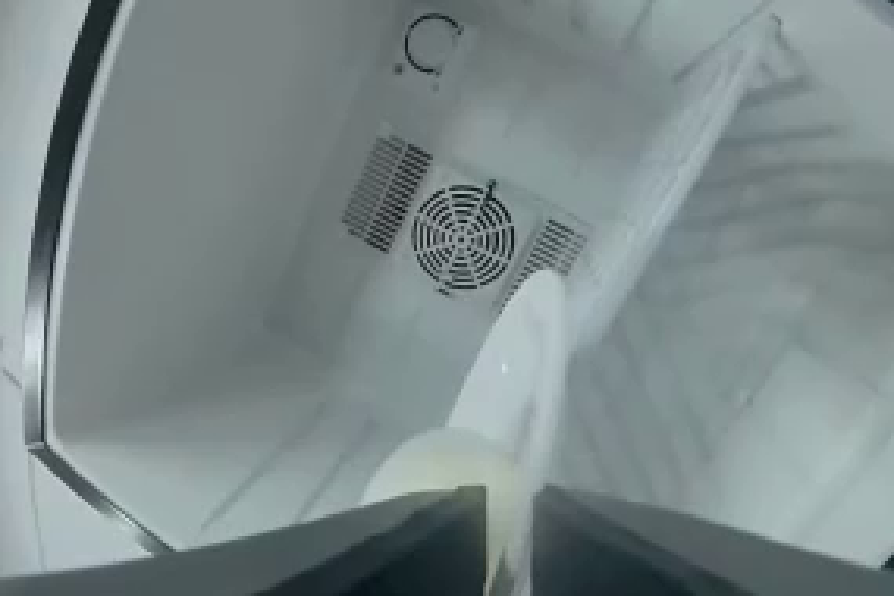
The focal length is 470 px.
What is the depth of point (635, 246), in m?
0.191
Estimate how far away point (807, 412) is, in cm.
26.0
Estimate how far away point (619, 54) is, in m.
0.309
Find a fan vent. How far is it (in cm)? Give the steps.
Pixel: (456, 227)
Endpoints: (440, 188), (488, 283)
Apparent size = √((488 − 440)² + (283 − 188)²) = 106 px
Real size ≈ 8.2 cm
Distance from the camera = focal length × real size ÷ apparent size = 470 × 8.2 ÷ 106 = 36.4 cm
